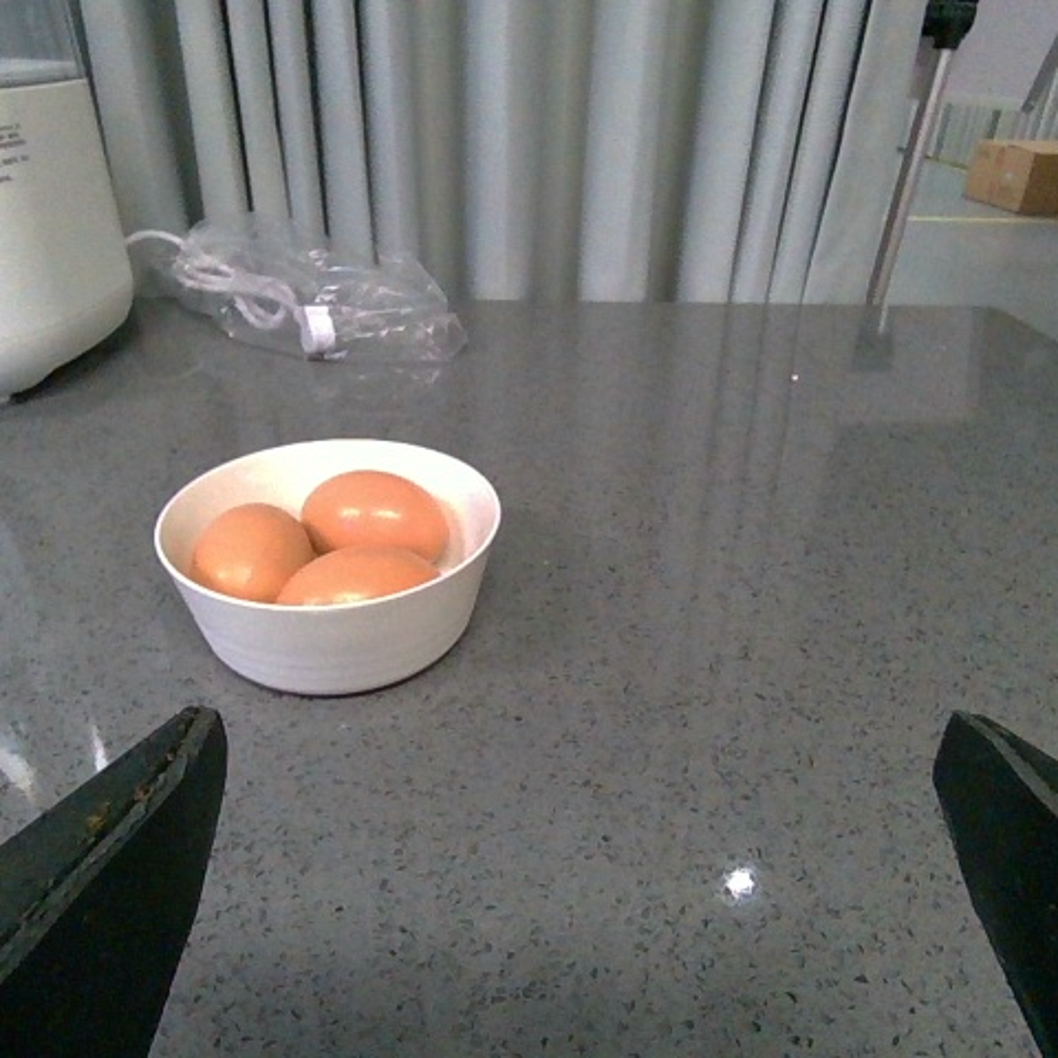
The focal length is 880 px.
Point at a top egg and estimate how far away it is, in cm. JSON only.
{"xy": [358, 508], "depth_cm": 33.1}
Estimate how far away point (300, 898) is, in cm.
22.8
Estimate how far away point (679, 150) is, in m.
0.69
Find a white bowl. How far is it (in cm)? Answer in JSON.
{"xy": [349, 649], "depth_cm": 27.3}
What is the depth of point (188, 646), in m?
0.32
